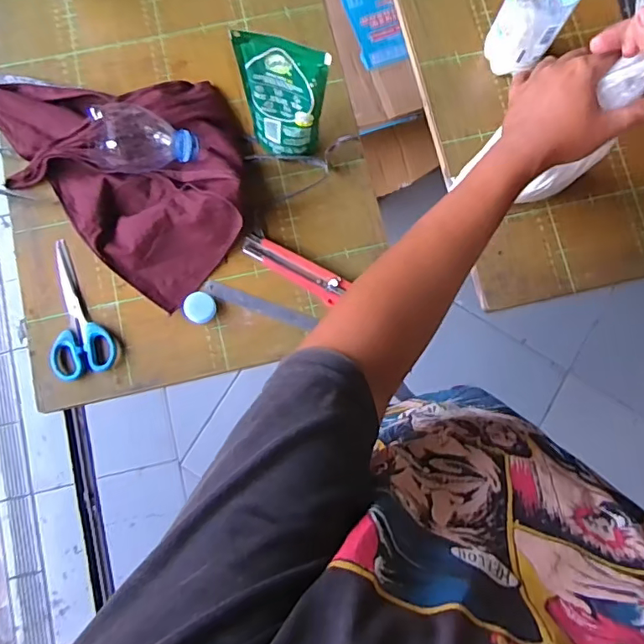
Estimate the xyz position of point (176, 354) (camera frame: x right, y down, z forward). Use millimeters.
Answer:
(-153, 34, 544)

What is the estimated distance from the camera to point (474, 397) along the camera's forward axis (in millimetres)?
496

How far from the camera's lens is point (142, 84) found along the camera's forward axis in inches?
23.40

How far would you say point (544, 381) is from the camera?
1.506 m

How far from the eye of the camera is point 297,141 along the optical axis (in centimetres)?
54.7

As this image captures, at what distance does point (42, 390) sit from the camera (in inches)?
20.71

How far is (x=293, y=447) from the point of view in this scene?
0.272m

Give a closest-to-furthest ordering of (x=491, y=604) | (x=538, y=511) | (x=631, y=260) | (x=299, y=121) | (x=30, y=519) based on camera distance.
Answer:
(x=491, y=604)
(x=538, y=511)
(x=299, y=121)
(x=631, y=260)
(x=30, y=519)

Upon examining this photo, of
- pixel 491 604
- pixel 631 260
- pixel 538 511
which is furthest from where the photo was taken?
pixel 631 260

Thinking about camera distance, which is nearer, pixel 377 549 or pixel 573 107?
pixel 377 549

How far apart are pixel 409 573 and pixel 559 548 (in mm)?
119

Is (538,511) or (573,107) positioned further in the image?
(573,107)

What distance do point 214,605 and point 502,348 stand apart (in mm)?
1396

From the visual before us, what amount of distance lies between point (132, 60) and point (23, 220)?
0.224 metres

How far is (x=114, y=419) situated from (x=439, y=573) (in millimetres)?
1306

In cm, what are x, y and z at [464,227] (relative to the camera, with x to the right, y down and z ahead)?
(10.3, -6.9, 37.6)

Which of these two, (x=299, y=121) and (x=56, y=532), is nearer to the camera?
(x=299, y=121)

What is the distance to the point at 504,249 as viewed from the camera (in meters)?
0.575

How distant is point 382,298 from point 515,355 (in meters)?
1.263

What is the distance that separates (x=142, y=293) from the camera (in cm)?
54.6

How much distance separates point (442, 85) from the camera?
60.5cm

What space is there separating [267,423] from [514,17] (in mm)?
504

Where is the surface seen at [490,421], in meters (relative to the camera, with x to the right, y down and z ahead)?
(0.140, 0.083, 0.432)
